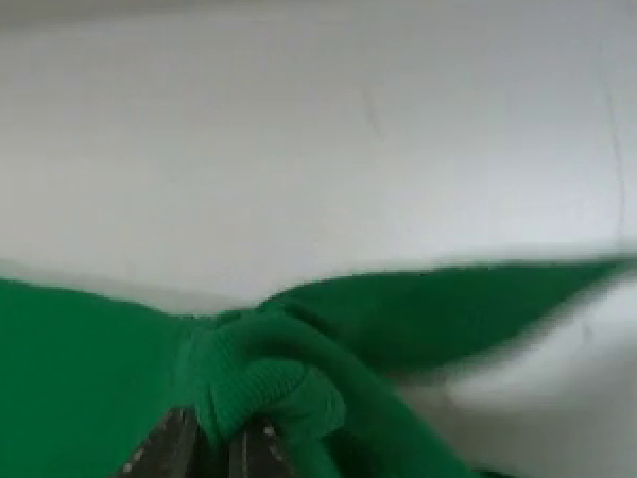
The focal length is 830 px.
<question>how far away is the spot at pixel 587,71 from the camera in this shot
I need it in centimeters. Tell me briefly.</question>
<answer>Maybe 41.1 centimeters.</answer>
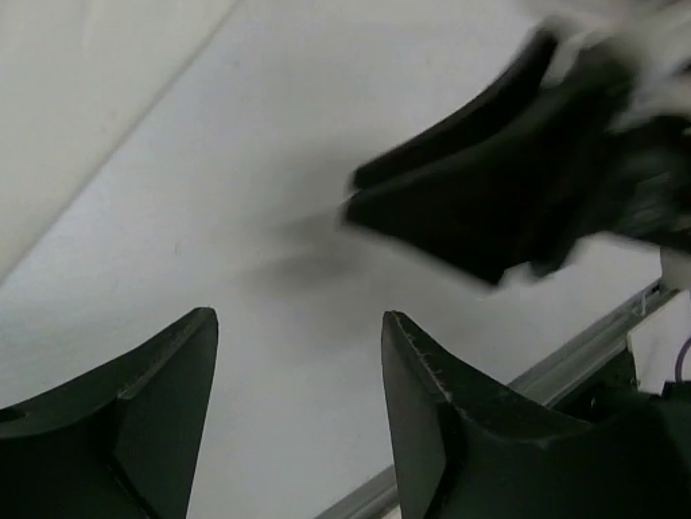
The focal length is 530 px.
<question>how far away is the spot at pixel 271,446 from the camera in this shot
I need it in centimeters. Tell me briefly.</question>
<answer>Maybe 33.5 centimeters.</answer>
